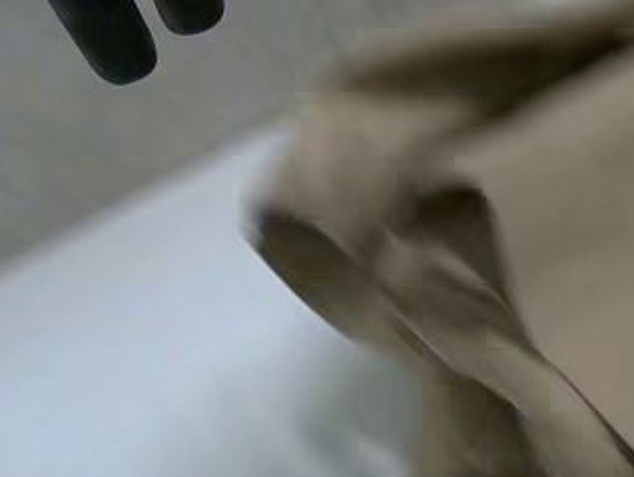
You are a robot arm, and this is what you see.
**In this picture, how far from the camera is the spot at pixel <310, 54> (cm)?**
70.8

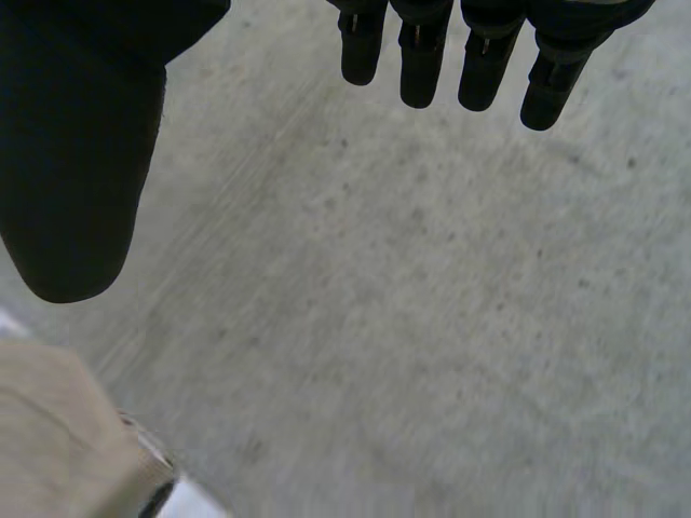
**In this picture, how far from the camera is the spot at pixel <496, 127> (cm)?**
46.6

